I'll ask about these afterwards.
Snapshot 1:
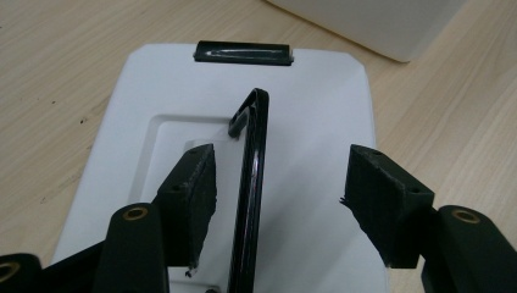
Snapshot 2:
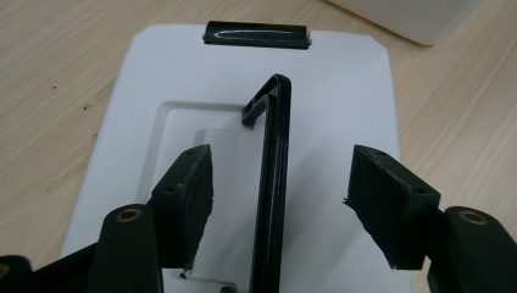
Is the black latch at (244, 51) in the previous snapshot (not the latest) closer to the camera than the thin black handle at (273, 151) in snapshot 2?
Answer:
no
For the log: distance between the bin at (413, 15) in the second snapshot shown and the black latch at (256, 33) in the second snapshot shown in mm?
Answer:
109
